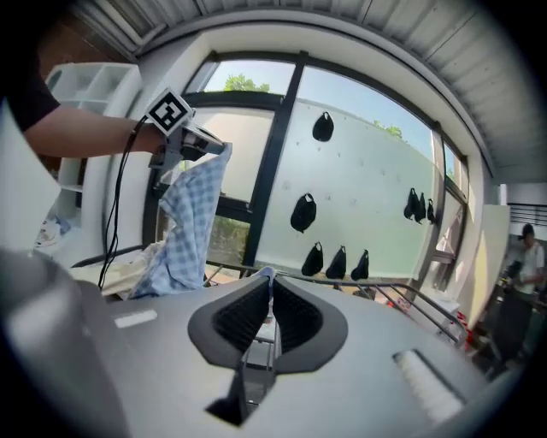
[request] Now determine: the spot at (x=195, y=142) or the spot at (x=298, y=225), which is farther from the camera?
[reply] The spot at (x=298, y=225).
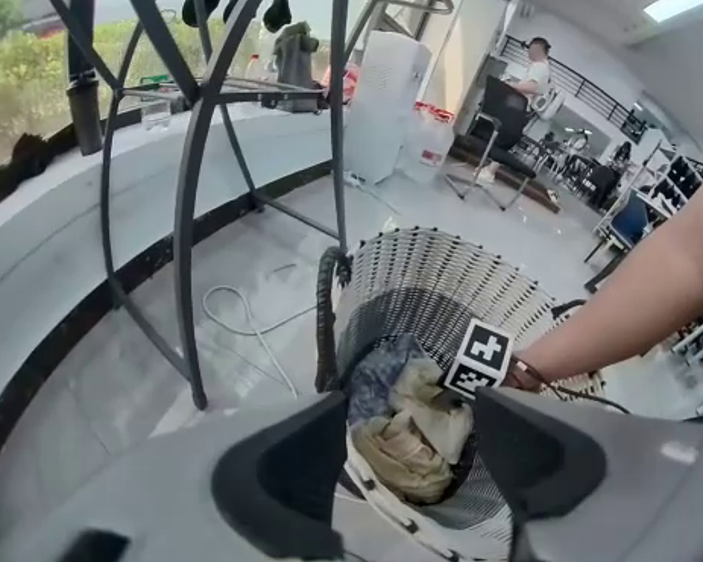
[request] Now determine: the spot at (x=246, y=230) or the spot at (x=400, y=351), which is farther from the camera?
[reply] The spot at (x=246, y=230).
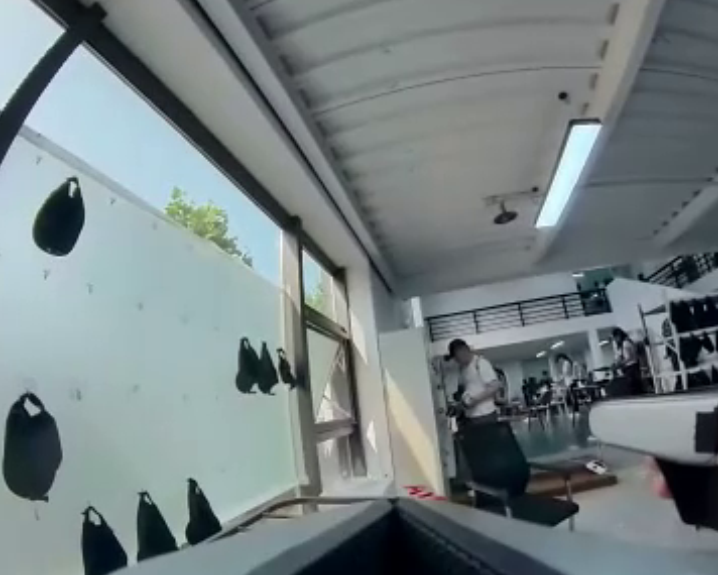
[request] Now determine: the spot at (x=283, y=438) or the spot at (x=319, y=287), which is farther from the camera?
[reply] The spot at (x=319, y=287).
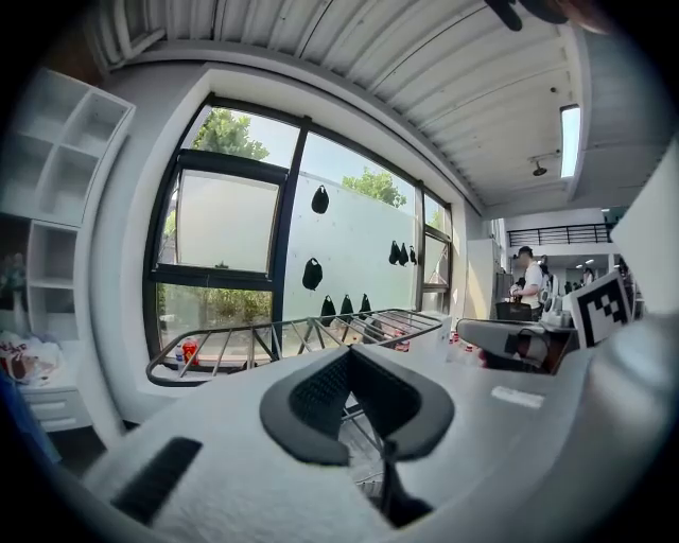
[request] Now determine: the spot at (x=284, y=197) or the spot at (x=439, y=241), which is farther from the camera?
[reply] The spot at (x=439, y=241).
